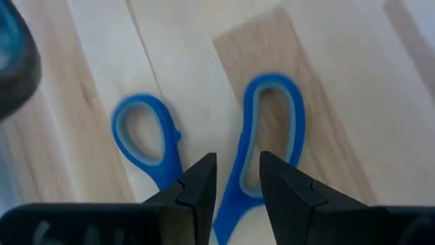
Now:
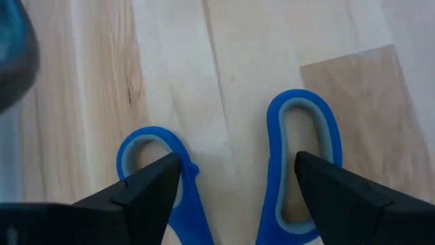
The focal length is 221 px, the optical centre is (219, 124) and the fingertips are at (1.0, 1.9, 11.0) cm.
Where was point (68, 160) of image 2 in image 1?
[50, 161]
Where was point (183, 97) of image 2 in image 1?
[124, 82]
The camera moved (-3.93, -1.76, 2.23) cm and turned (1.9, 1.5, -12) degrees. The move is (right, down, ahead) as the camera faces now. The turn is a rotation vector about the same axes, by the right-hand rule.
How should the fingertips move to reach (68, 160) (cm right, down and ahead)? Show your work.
Match in image 1: (50, 161)
Lens distortion: small
Without the rotation = (50, 161) rotated by (-1.9, -1.5, 12) degrees = (35, 132)
Disparity in x = 35 − 68 = -33 px
Pixels from centre = 35 − 219 = -184 px
Depth = (focal length × move right − pixels from centre × move ahead) ÷ disparity = (221 × (-3.93) − (-184) × 2.23) ÷ (-33) = (-868.53 − (-410.32)) ÷ (-33) = -458.21 ÷ (-33) = 13.9 cm
Right of the camera = (x − centre x) × depth ÷ focal length = (68 − 219) × 13.9 ÷ 221 = -9.5 cm
Down from the camera = (y − centre y) × depth ÷ focal length = (160 − 124) × 13.9 ÷ 221 = 2.3 cm
Offset = (right, down, depth) − fingertips = (-9.5, 2.3, 13.9) − (1.0, 1.9, 11.0) = (-10.5, 0.4, 2.9) cm
If I closed now, would that point be between the fingertips? no
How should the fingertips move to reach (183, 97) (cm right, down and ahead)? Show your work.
Match in image 1: (124, 82)
Lens distortion: small
Without the rotation = (124, 82) rotated by (-1.9, -1.5, 12) degrees = (128, 70)
Disparity in x = 128 − 183 = -55 px
Pixels from centre = 128 − 219 = -91 px
Depth = (focal length × move right − pixels from centre × move ahead) ÷ disparity = (221 × (-3.93) − (-91) × 2.23) ÷ (-55) = (-868.53 − (-202.93)) ÷ (-55) = -665.6 ÷ (-55) = 12.1 cm
Right of the camera = (x − centre x) × depth ÷ focal length = (183 − 219) × 12.1 ÷ 221 = -2.0 cm
Down from the camera = (y − centre y) × depth ÷ focal length = (97 − 124) × 12.1 ÷ 221 = -1.5 cm
Offset = (right, down, depth) − fingertips = (-2.0, -1.5, 12.1) − (1.0, 1.9, 11.0) = (-3.0, -3.4, 1.1) cm
If I closed now, would that point be between the fingertips? no
